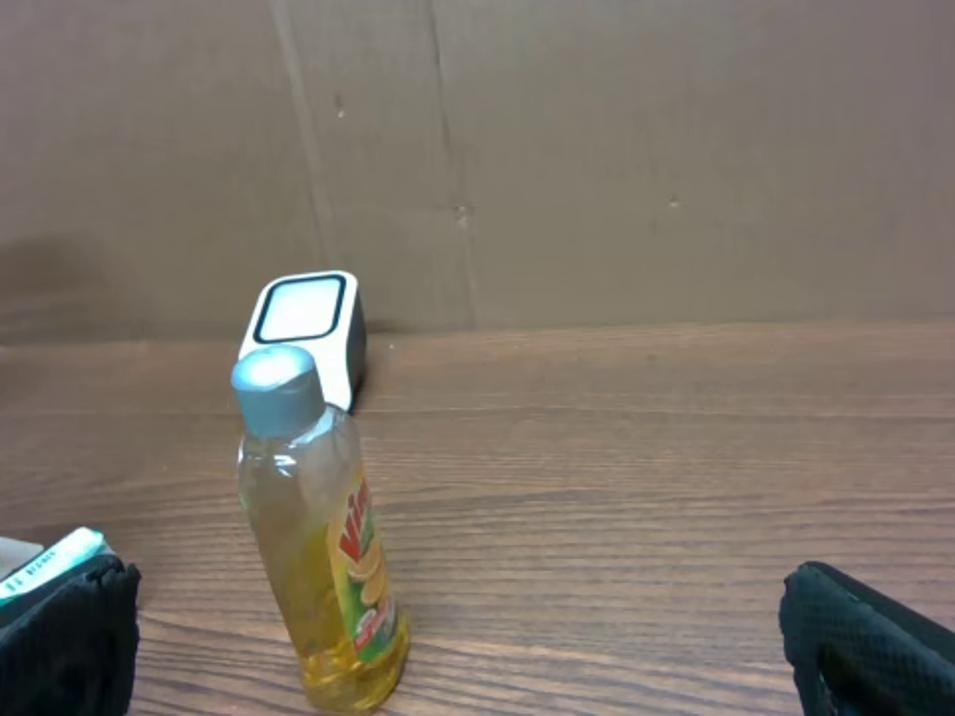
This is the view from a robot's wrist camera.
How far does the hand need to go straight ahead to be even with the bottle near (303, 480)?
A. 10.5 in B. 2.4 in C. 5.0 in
C

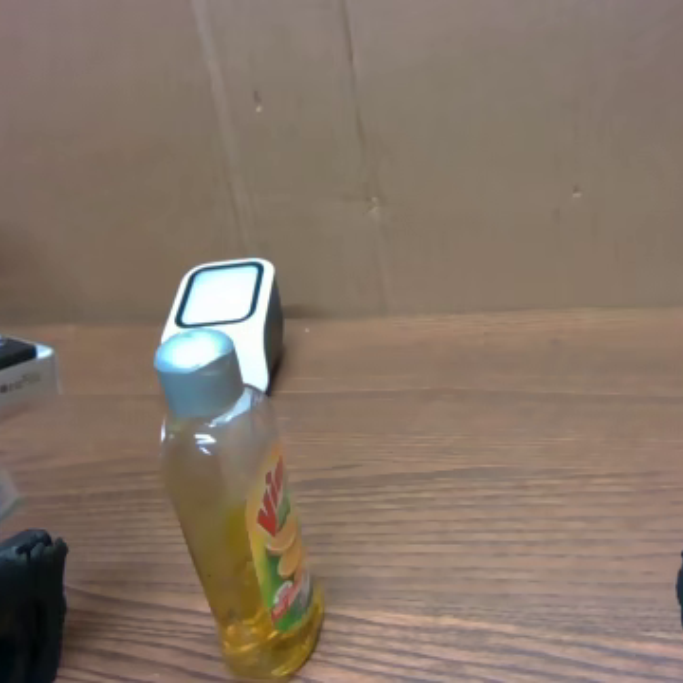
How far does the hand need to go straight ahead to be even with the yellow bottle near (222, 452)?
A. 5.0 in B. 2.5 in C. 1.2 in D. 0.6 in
A

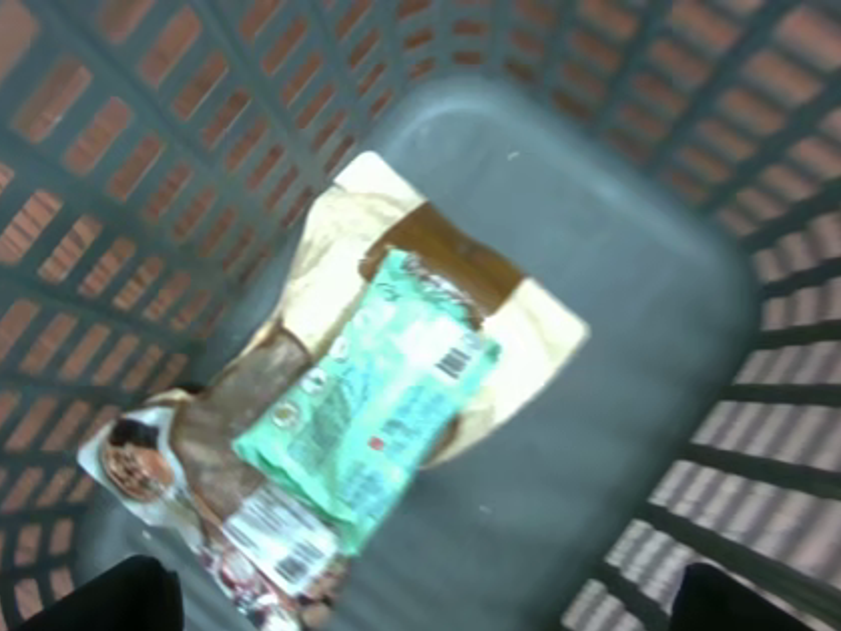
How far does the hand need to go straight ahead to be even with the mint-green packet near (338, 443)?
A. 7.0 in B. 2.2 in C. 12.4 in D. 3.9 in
A

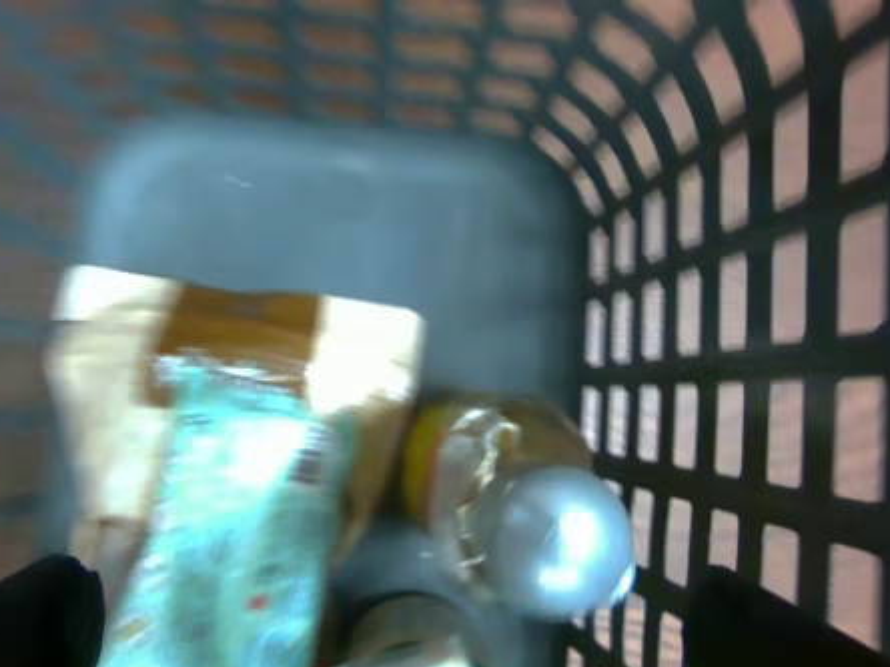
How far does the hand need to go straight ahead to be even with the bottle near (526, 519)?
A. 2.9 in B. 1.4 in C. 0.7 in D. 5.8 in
B

